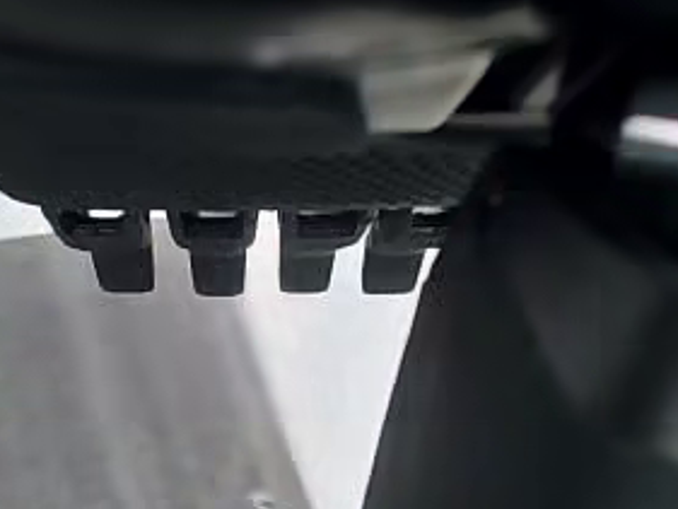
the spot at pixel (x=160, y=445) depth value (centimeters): 60.4
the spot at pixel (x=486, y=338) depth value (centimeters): 5.5
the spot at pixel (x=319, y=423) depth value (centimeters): 62.4
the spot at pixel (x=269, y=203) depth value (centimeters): 8.1
